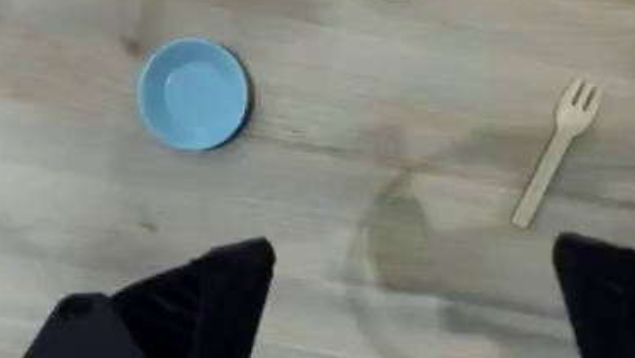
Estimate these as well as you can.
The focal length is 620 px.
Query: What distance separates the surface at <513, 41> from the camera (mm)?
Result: around 429 mm
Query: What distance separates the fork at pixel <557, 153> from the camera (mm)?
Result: around 420 mm
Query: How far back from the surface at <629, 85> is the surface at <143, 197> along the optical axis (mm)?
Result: around 63 mm
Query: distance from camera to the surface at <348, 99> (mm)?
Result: around 450 mm
